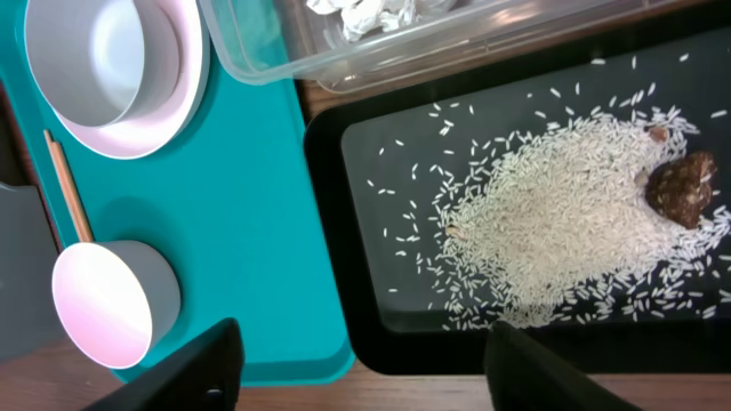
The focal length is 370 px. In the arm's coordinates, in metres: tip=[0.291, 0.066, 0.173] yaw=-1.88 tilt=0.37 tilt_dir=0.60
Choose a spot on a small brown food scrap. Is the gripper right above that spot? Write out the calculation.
Small brown food scrap: pixel (679, 190)
Spot straight below the gripper: (438, 205)
Offset right in the picture ~ 0.128 m
Offset up in the picture ~ 0.022 m
Picture right, in the arm's axes = (cos(yaw), sin(yaw)) = (cos(-1.88), sin(-1.88)) = (-0.304, -0.953)
Picture up, in the arm's axes = (-sin(yaw), cos(yaw)) = (0.953, -0.304)
Move = offset right * picture right + offset up * picture up = 0.128 * (-0.304, -0.953) + 0.022 * (0.953, -0.304) = (-0.018, -0.129) m
Target = tip + move = (0.291, 0.066) + (-0.018, -0.129) = (0.273, -0.063) m
Distance to move = sqrt((-0.018)**2 + (-0.129)**2) = 0.130 m
Lined up (within 0.02 m)? 0.130 >= 0.02, so no
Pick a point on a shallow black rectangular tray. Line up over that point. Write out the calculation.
Shallow black rectangular tray: pixel (679, 346)
Spot straight below the gripper: (438, 205)
Offset right in the picture ~ 0.144 m
Offset up in the picture ~ -0.070 m
Picture right, in the arm's axes = (cos(yaw), sin(yaw)) = (cos(-1.88), sin(-1.88)) = (-0.304, -0.953)
Picture up, in the arm's axes = (-sin(yaw), cos(yaw)) = (0.953, -0.304)
Move = offset right * picture right + offset up * picture up = 0.144 * (-0.304, -0.953) + (-0.070) * (0.953, -0.304) = (-0.110, -0.116) m
Target = tip + move = (0.291, 0.066) + (-0.110, -0.116) = (0.181, -0.050) m
Distance to move = sqrt((-0.110)**2 + (-0.116)**2) = 0.160 m
Lined up to begin with (within 0.02 m)? 0.160 >= 0.02, so no
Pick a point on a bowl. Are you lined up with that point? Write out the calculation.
Bowl: pixel (103, 51)
Spot straight below the gripper: (438, 205)
Offset right in the picture ~ -0.294 m
Offset up in the picture ~ 0.119 m
Picture right, in the arm's axes = (cos(yaw), sin(yaw)) = (cos(-1.88), sin(-1.88)) = (-0.304, -0.953)
Picture up, in the arm's axes = (-sin(yaw), cos(yaw)) = (0.953, -0.304)
Move = offset right * picture right + offset up * picture up = -0.294 * (-0.304, -0.953) + 0.119 * (0.953, -0.304) = (0.203, 0.244) m
Target = tip + move = (0.291, 0.066) + (0.203, 0.244) = (0.494, 0.310) m
Distance to move = sqrt(0.203**2 + 0.244**2) = 0.317 m
Lined up (within 0.02 m)? 0.317 >= 0.02, so no
